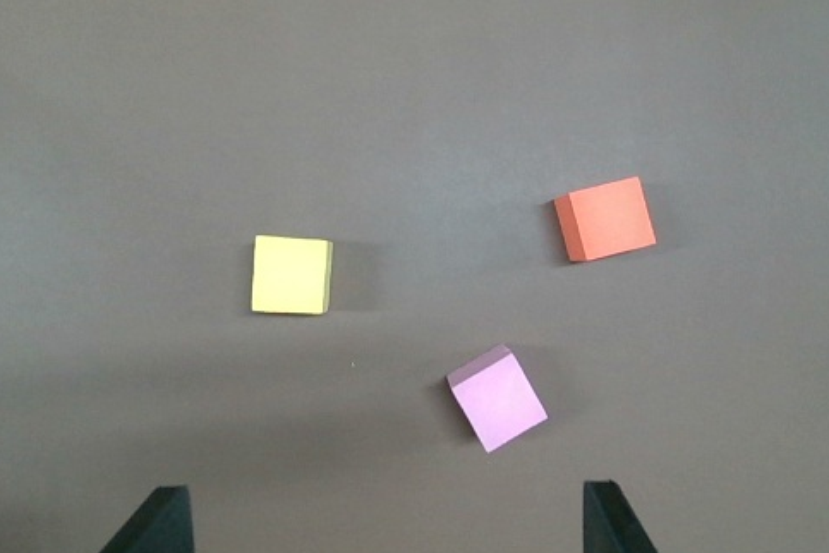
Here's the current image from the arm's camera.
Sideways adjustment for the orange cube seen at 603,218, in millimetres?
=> Right by 157 millimetres
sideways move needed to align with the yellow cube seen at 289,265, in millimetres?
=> Left by 103 millimetres
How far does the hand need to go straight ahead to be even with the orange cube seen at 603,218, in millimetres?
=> About 396 millimetres
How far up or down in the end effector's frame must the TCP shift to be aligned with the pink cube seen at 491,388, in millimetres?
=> Down by 102 millimetres
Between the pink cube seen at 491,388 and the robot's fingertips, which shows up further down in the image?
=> The robot's fingertips
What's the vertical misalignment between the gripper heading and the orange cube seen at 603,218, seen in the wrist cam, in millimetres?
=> Up by 37 millimetres
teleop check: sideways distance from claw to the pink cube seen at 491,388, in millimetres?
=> Right by 63 millimetres
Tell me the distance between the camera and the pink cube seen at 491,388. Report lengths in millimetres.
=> About 550 millimetres
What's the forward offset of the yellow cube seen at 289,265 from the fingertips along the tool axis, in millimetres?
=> About 385 millimetres
